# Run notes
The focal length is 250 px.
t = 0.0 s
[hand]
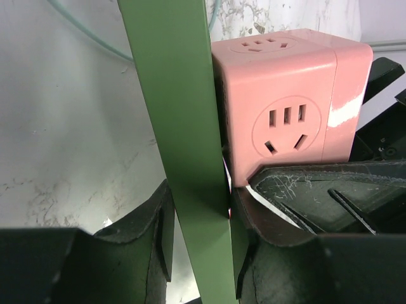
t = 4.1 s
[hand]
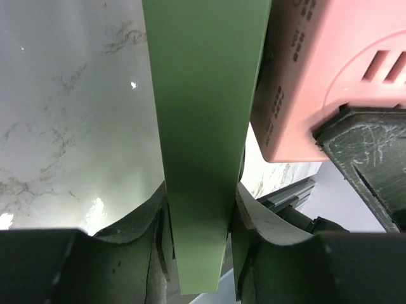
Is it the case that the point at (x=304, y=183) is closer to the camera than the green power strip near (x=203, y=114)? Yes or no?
no

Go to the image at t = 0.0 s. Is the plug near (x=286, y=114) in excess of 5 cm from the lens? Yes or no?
yes

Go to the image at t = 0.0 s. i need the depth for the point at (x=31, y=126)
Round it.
approx. 12 cm

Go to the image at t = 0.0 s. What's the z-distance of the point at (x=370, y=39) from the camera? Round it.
approx. 81 cm

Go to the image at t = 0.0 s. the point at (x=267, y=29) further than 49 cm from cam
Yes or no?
no

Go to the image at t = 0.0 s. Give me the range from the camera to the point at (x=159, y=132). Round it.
approx. 10 cm

